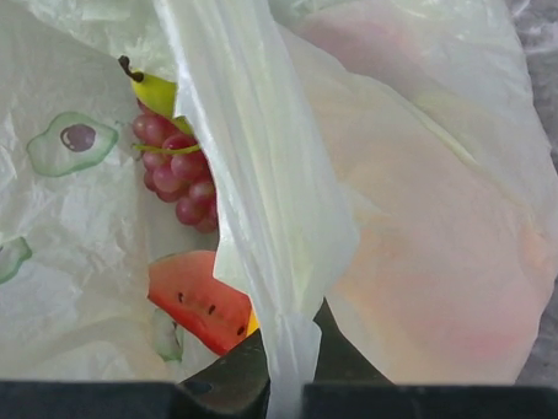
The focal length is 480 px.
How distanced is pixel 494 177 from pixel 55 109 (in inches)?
9.87

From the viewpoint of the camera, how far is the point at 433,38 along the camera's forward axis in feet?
0.879

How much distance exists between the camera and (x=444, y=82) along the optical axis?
0.264 metres

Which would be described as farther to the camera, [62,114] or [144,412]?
[62,114]

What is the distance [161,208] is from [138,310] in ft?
0.216

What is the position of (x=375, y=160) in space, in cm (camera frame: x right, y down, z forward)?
(4.9, -2.5, 24.4)

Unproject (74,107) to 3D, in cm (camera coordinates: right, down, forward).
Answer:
(-12.0, -6.0, 29.9)

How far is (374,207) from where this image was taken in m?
0.233

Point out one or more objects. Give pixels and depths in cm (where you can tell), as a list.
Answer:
- bag (278,365): 8.5 cm
- watermelon slice (199,301)

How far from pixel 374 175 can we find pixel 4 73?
0.692 feet

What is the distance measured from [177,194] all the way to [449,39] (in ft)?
0.596

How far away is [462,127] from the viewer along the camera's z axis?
255 mm

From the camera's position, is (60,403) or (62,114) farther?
(62,114)

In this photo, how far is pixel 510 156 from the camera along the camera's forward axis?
0.247 m

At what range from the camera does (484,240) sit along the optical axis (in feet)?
0.796

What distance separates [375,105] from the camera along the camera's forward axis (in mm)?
252

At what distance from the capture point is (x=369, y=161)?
0.242m

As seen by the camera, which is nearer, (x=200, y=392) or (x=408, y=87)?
(x=200, y=392)
